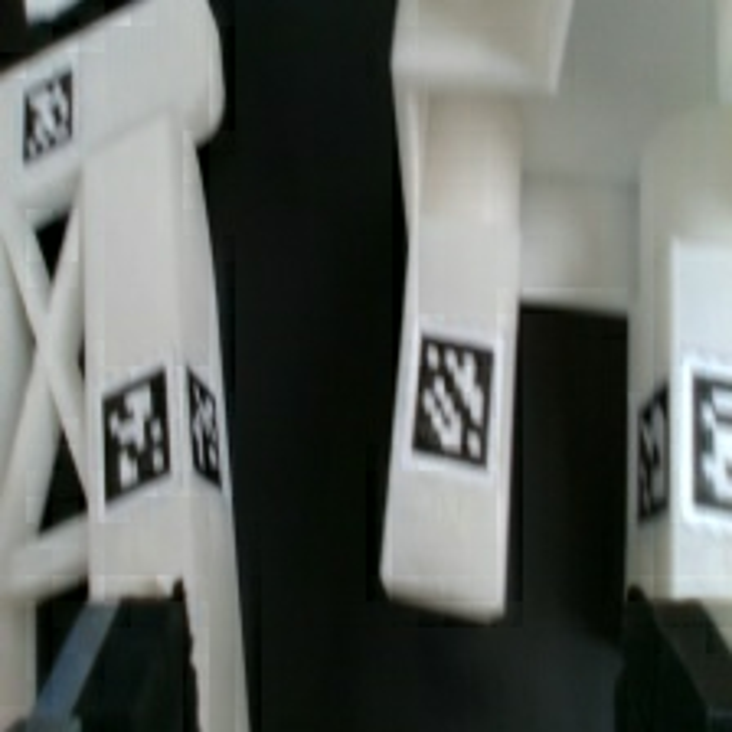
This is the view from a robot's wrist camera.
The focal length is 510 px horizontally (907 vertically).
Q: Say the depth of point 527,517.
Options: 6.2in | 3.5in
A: 6.2in
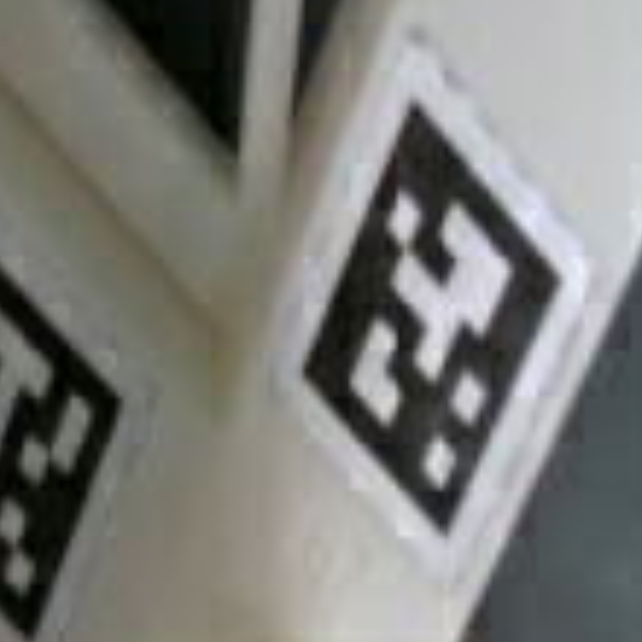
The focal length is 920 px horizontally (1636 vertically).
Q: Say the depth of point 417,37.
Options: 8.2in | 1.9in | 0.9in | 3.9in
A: 3.9in
